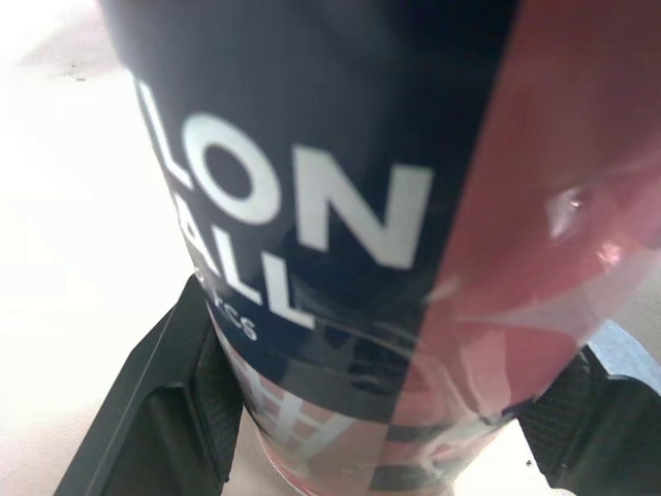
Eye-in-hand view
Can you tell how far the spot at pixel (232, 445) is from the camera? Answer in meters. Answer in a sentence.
The spot at pixel (232, 445) has a depth from the camera of 0.071 m.

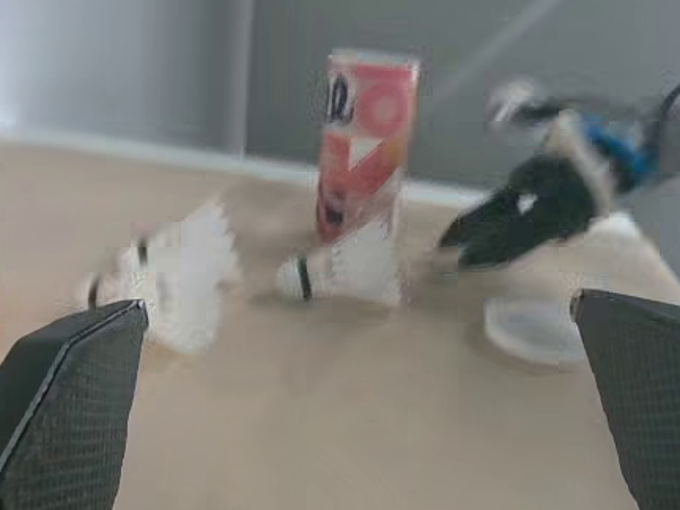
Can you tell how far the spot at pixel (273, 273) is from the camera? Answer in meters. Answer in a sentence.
The spot at pixel (273, 273) has a depth from the camera of 0.426 m.

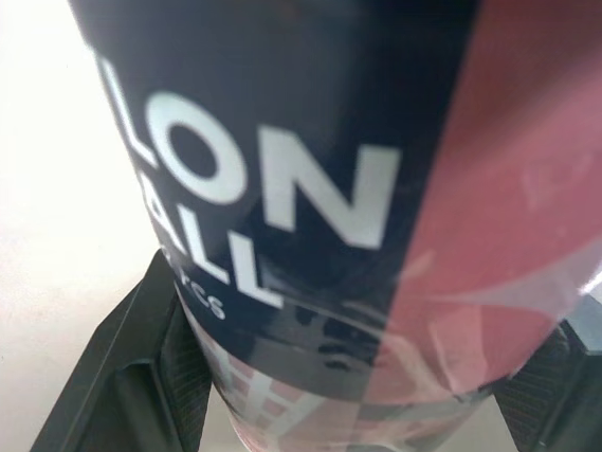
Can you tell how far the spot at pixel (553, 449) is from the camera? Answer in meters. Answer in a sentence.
The spot at pixel (553, 449) has a depth from the camera of 0.065 m.

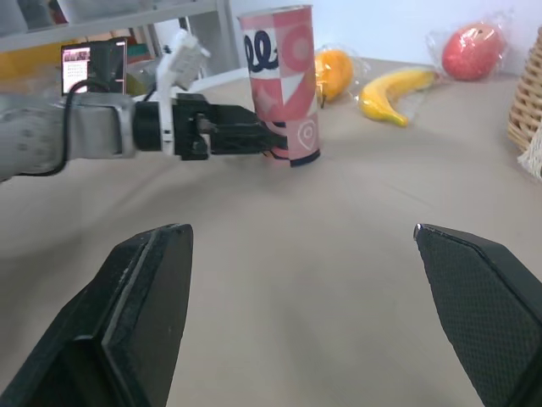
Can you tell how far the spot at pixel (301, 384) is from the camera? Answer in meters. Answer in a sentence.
The spot at pixel (301, 384) has a depth from the camera of 0.164 m.

